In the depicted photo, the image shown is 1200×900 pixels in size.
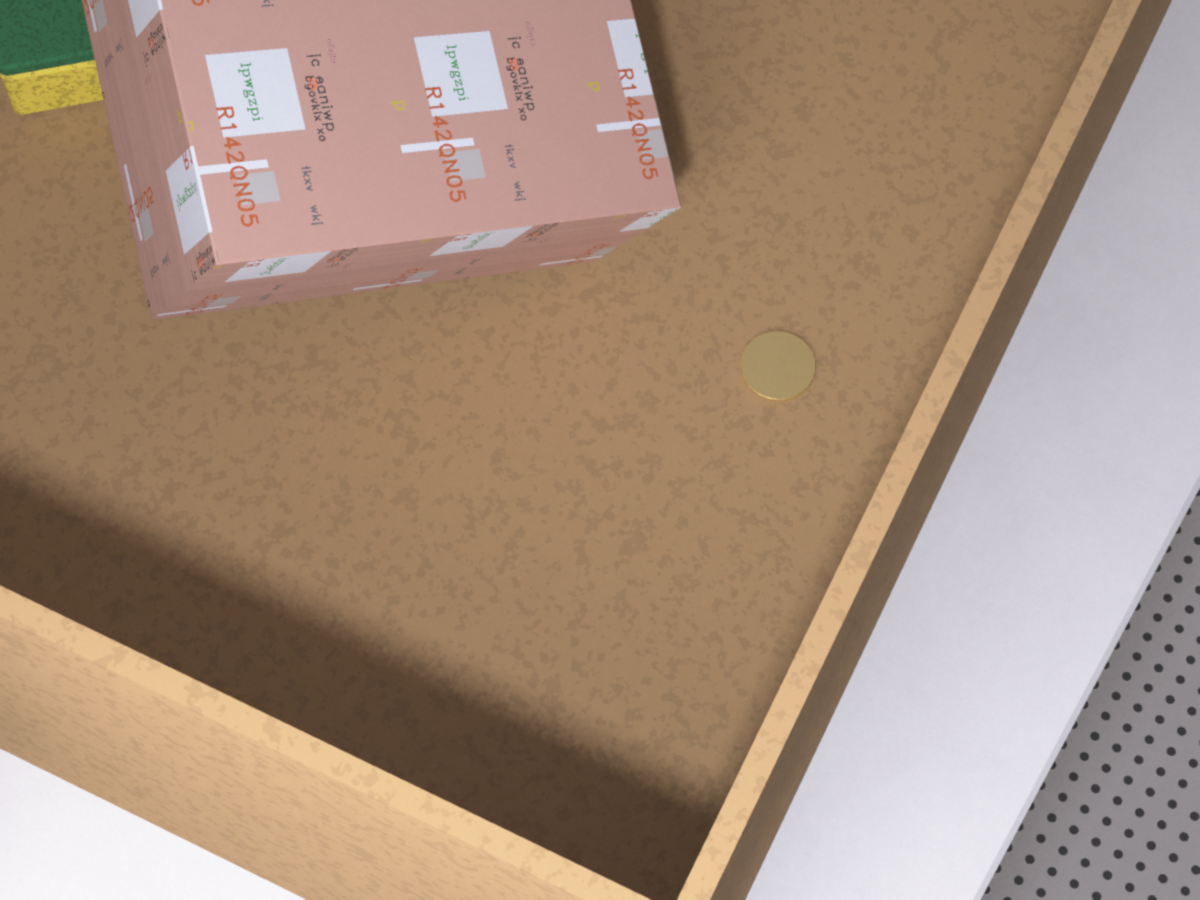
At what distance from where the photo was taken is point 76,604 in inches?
33.15

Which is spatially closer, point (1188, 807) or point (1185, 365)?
point (1185, 365)

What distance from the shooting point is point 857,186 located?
2.964ft

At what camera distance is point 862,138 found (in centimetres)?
91.1

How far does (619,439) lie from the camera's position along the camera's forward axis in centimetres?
86.6

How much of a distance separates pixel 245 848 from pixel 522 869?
16.6 cm

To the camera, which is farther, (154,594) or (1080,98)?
(154,594)

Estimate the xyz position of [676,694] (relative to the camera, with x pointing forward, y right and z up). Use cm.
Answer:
(83.3, 2.4, -7.6)

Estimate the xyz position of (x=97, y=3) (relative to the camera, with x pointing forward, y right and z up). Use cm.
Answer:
(81.8, -15.3, 13.6)

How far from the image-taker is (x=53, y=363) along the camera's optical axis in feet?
2.868

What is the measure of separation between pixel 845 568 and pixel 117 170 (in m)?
0.344

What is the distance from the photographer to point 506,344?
87.9 centimetres

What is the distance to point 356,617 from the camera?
2.761 feet

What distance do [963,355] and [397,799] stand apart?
0.186 meters

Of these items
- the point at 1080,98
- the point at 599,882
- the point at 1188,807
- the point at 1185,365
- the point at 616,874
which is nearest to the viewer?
the point at 599,882

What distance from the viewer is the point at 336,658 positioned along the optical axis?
32.92 inches

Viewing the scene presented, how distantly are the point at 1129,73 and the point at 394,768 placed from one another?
32.3 cm
